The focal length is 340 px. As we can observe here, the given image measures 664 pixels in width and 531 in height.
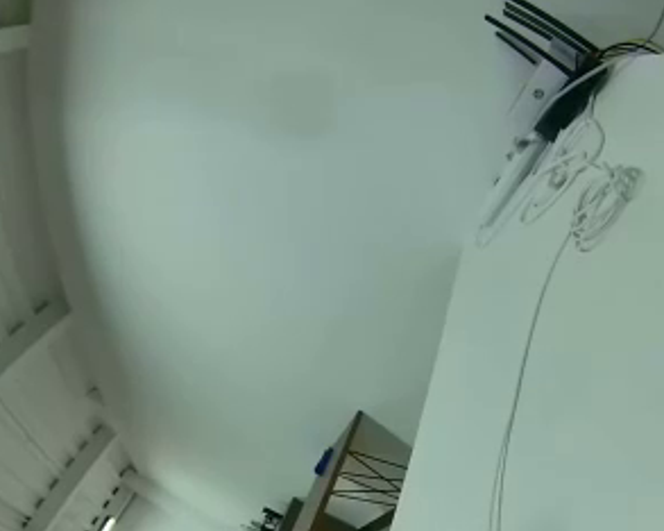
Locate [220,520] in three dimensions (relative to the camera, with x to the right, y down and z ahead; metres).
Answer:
(-1.517, 3.067, 3.414)

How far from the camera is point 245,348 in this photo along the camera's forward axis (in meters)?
1.541

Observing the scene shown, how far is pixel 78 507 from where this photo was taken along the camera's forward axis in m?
2.757

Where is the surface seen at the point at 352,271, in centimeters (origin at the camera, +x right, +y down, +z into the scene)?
(6.7, 1.7, 115.6)

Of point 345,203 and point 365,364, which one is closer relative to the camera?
point 345,203

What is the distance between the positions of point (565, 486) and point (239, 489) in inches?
122.03

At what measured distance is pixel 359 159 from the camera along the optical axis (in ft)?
3.263

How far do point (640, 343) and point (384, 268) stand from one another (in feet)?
3.114

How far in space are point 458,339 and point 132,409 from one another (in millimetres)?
2873

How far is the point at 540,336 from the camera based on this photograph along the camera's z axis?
0.291 meters

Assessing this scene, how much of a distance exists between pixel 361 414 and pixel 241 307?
718 millimetres

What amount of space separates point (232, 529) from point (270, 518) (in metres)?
1.776

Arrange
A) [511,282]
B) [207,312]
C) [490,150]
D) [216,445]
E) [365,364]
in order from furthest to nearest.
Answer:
[216,445], [207,312], [365,364], [490,150], [511,282]

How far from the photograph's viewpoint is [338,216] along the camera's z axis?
1091 mm

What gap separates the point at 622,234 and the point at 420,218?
76.0 cm

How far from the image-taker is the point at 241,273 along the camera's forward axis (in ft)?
4.380

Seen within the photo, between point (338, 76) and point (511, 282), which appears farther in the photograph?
point (338, 76)

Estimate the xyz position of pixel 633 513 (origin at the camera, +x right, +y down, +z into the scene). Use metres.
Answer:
(0.144, 0.106, 0.095)

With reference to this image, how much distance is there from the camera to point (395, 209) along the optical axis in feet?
3.334

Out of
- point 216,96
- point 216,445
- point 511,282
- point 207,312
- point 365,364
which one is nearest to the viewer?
point 511,282

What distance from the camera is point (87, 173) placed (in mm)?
1392

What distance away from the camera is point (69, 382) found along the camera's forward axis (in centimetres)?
238.9
